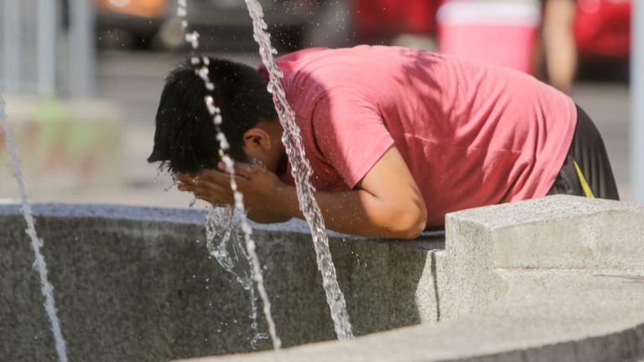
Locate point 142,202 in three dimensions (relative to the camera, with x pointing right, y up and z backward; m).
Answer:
(-0.97, -0.12, -14.99)

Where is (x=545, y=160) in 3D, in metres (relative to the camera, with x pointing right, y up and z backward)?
(0.55, 0.05, -6.85)

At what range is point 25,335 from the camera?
7.31 metres

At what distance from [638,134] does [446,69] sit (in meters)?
3.21

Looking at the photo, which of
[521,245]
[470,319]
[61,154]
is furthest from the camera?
[61,154]

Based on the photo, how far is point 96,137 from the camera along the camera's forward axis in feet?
54.3

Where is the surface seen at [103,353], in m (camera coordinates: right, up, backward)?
(-0.57, -0.45, -7.20)

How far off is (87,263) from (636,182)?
3.17 meters

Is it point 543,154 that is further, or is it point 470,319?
point 543,154

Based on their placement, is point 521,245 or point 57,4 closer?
point 521,245

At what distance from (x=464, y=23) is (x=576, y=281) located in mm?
11145

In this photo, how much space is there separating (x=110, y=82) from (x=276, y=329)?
21209 mm

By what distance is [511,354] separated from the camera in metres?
4.29

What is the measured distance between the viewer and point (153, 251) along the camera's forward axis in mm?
7238

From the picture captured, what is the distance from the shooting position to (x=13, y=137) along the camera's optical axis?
16.0 meters

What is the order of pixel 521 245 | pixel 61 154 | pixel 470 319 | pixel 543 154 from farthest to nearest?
1. pixel 61 154
2. pixel 543 154
3. pixel 521 245
4. pixel 470 319

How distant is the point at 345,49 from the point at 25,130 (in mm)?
9385

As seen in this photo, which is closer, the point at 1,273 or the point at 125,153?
the point at 1,273

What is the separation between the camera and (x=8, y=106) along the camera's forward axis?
16047 mm

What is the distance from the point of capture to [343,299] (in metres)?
6.82

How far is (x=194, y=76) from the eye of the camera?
6352mm

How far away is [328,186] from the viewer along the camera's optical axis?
6672 millimetres

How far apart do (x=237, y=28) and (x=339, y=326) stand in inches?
1011
